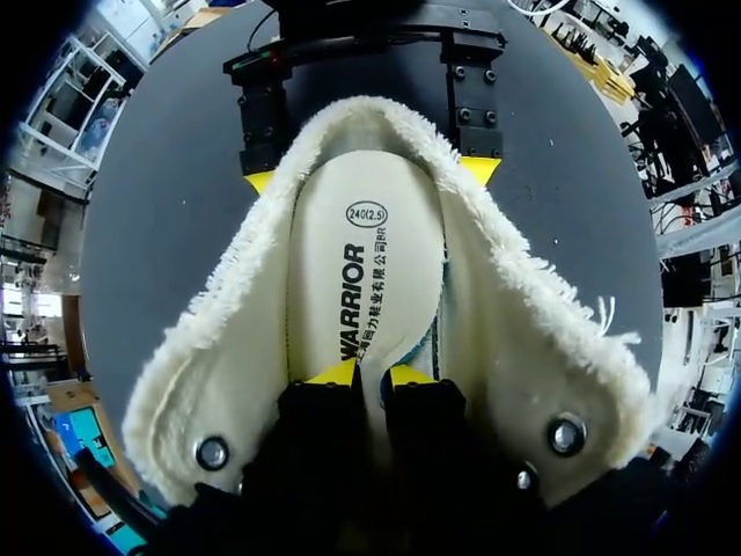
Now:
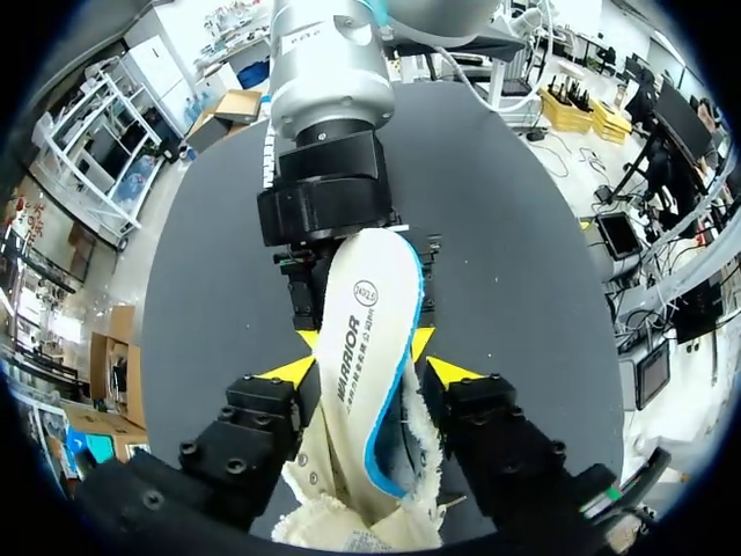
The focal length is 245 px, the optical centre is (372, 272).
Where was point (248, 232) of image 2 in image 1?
[200, 96]
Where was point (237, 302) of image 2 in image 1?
[174, 178]
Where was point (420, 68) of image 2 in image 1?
out of view
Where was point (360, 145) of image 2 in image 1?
out of view
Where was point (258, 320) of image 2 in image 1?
[197, 193]
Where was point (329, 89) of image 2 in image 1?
out of view
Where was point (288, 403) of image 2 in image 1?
on the gripper
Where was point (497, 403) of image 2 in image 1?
on the gripper
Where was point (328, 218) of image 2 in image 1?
moved
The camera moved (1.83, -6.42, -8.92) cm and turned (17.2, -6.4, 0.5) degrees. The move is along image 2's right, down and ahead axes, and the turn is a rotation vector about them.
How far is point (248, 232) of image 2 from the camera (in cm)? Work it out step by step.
Same point in image 1: (200, 96)
Lens distortion: too large to triangulate
Estimated depth ≈ 29.9 cm
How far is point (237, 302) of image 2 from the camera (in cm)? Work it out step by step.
Same point in image 1: (174, 178)
Lens distortion: too large to triangulate
Estimated depth ≈ 25.9 cm
